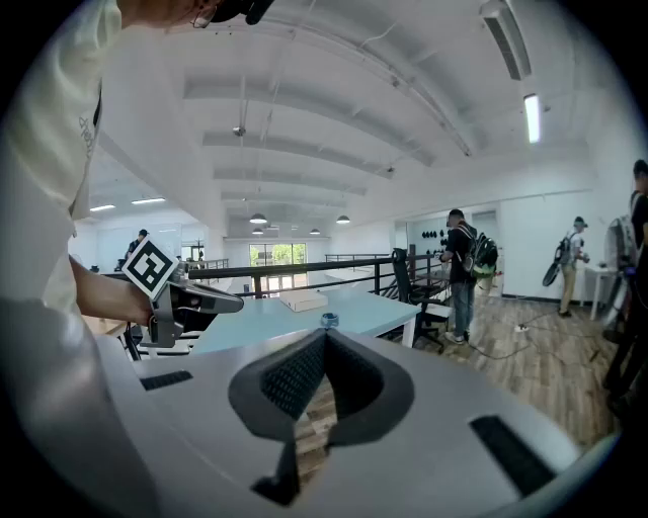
Need depth of the surface at column 257, row 249 from the camera.
Answer:
Approximately 582 centimetres.
Less than 200 centimetres between the lens and the tape roll at column 330, row 320? Reply YES or NO.
Answer:
YES.
What is the Euclidean distance between the surface at column 197, row 179 and the tape roll at column 330, row 320?
Answer:
Approximately 443 centimetres.
Report the point-to-point distance between the surface at column 269, row 122 and the surface at column 297, row 139.
Answer:
Approximately 137 centimetres.
